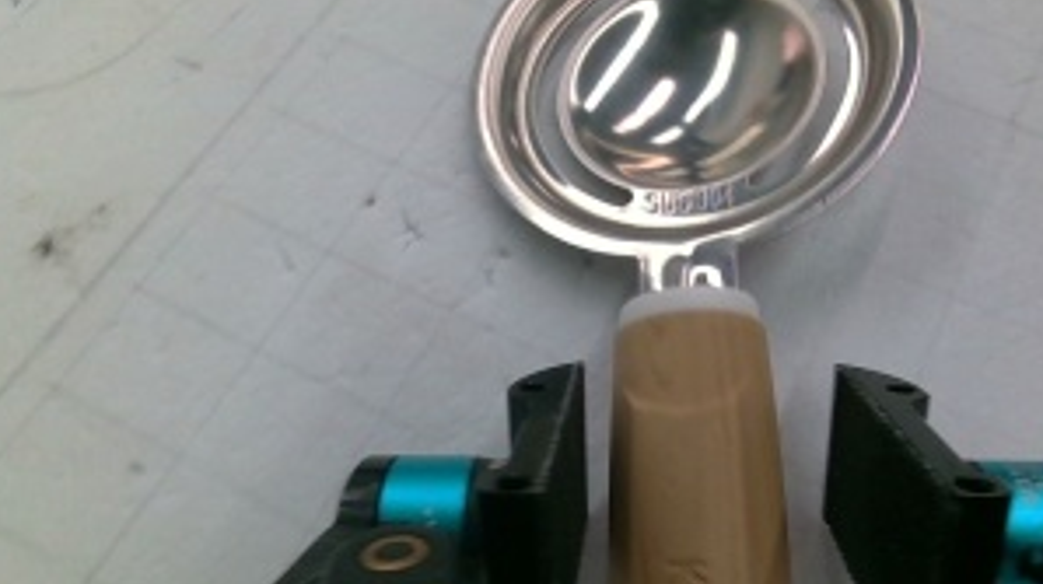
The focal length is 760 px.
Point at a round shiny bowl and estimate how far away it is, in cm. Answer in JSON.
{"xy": [694, 92], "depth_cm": 12.8}
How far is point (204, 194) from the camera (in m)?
0.130
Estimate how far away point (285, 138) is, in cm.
13.5
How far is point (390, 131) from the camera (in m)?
0.136
